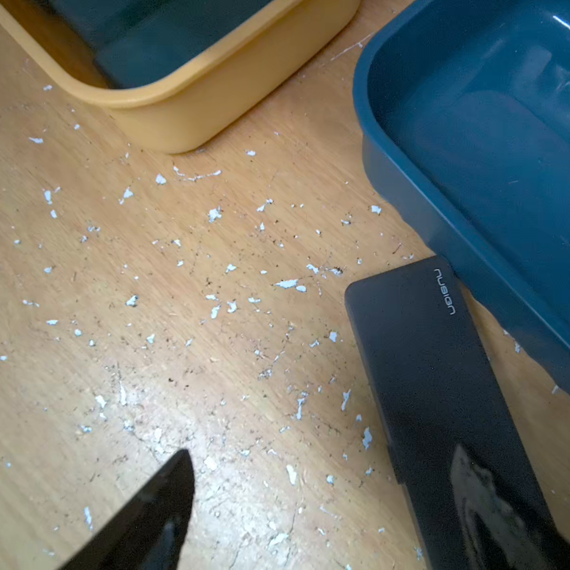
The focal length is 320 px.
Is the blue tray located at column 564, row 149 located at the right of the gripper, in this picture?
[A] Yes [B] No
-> [A] Yes
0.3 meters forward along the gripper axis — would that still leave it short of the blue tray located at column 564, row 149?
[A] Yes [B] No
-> [B] No
